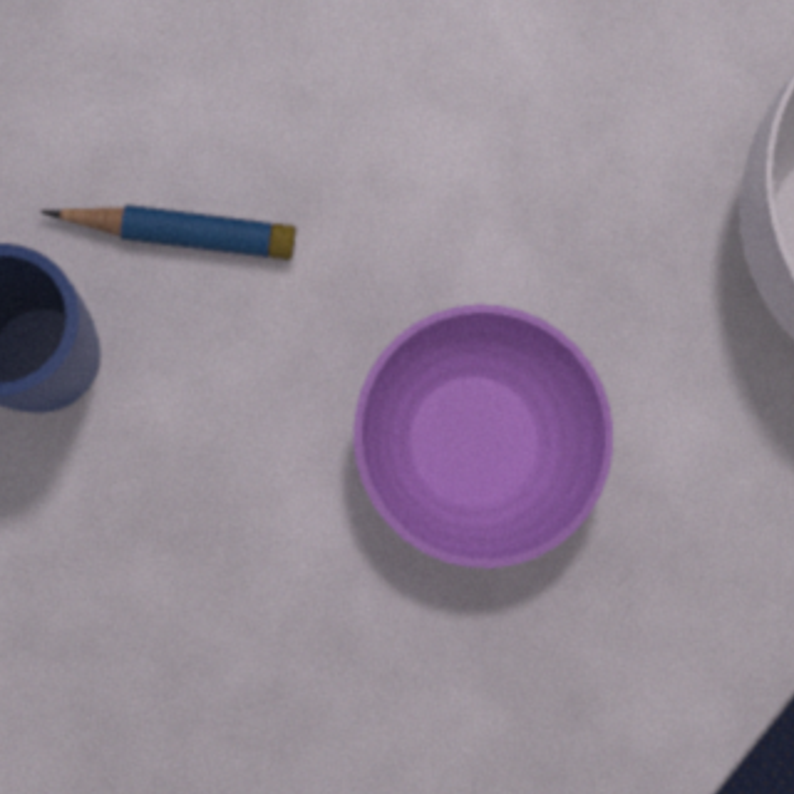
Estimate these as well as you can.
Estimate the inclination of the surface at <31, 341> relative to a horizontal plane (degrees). 0°
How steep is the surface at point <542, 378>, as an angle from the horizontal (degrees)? 49°
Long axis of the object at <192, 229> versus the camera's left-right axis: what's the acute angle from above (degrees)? 6°
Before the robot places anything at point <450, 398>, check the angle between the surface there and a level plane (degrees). 1°
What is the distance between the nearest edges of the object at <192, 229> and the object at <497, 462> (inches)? 2.2 in
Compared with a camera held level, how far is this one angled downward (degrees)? 81°
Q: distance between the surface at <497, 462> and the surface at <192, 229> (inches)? 5.6 in
